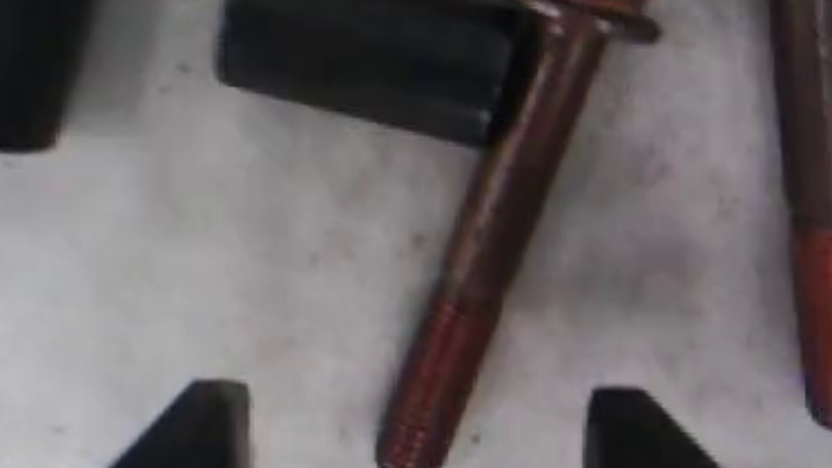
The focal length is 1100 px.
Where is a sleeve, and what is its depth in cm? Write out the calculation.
Position in the image: (375, 45)
Endpoints: (224, 10), (521, 84)
Size in the image = √((521 − 224)² + (84 − 10)²) = 306 px
True size ≈ 3.6 cm
Depth = focal length × true size / size in the image = 1100 × 3.6 / 306 = 12.9 cm
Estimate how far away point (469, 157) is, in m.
0.142
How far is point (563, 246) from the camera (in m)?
0.142
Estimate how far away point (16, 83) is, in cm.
13.3
